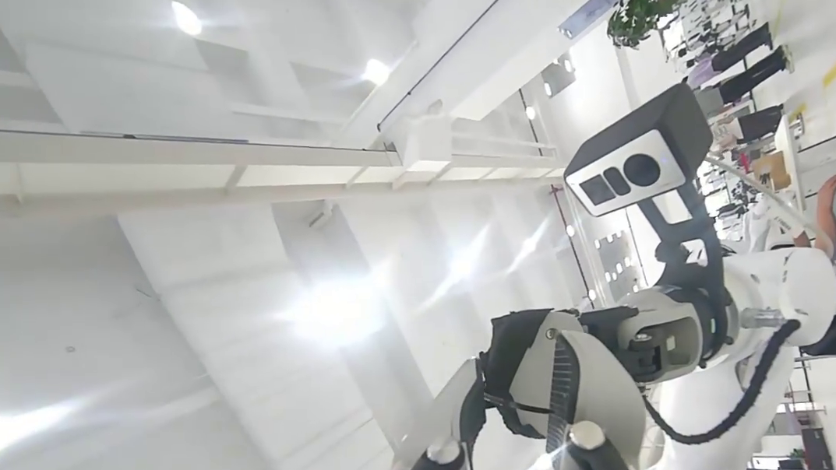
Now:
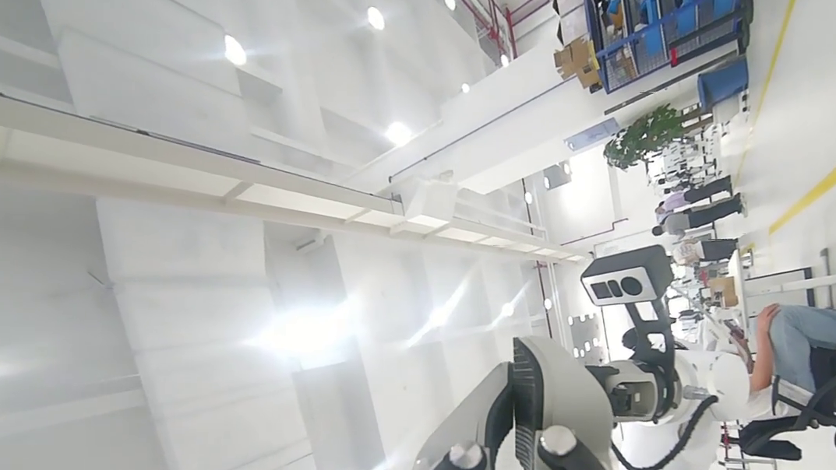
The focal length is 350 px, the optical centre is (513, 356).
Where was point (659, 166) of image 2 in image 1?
[677, 33]
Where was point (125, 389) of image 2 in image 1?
[201, 388]
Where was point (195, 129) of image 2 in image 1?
[177, 120]
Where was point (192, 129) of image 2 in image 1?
[174, 121]
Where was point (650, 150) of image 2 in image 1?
[663, 13]
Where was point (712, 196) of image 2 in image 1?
[747, 56]
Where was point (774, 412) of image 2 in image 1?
out of view
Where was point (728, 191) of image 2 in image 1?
[767, 45]
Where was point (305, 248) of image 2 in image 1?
[316, 223]
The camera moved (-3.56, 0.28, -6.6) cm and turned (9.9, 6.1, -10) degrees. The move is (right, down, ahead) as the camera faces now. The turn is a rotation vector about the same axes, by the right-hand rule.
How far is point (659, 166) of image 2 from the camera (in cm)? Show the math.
Same point in image 1: (677, 33)
Lens distortion: small
Corrected for the turn = (677, 33) rotated by (-9.9, -6.1, 10) degrees = (657, 165)
Shift in x = 657 - 659 = -2 px, too small to triangulate
Depth: about 617.7 cm
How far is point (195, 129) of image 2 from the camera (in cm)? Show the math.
Same point in image 1: (177, 120)
Lens distortion: small
Corrected for the turn = (177, 120) rotated by (-9.9, -6.1, 10) degrees = (185, 126)
Shift in x = 185 - 195 = -10 px
Pixels from centre = 185 - 513 = -328 px
Depth = (focal length * move right - pixels from centre * move ahead) / shift = (350 * (-3.56) - (-328) * (-6.6)) / (-10) = (-1246 - 2164.8) / (-10) = -3410.8 / (-10) = 341.1 cm
